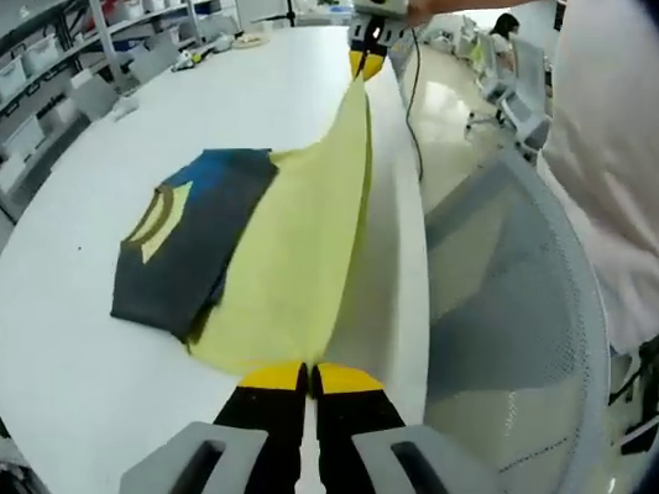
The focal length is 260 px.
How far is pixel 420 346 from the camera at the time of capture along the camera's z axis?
0.26 meters

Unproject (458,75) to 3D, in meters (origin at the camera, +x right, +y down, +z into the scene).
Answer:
(2.085, -2.673, 3.133)

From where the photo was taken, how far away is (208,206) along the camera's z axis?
0.37m

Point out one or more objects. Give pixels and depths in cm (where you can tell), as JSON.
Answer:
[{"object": "garment", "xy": [281, 267], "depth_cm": 29.7}, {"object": "grey mesh chair", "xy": [516, 284]}, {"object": "white table", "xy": [71, 358]}]

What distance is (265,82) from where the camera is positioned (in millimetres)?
669

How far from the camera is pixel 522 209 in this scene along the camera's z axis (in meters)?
0.22

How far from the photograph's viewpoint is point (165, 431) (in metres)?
0.19

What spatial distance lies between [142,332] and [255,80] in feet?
2.51

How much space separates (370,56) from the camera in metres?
0.29

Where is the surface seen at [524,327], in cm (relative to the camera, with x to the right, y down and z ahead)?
(17.6, 7.1, 17.8)

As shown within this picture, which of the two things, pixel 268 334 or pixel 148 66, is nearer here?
pixel 268 334

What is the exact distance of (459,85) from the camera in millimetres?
2851

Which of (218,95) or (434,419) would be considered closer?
(434,419)

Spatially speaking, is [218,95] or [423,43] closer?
[218,95]

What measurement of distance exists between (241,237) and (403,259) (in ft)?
0.69

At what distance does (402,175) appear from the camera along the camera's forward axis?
40.8 centimetres

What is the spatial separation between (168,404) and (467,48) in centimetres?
579.5

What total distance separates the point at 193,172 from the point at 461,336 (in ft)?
1.58
